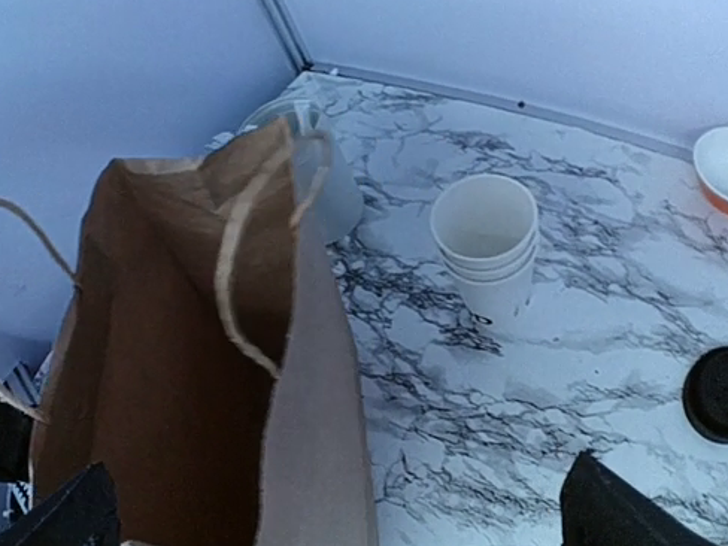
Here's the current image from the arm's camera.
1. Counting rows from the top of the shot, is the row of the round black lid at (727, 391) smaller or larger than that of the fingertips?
smaller
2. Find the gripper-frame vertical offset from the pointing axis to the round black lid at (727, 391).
down by 181 millimetres
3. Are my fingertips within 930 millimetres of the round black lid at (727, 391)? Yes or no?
yes
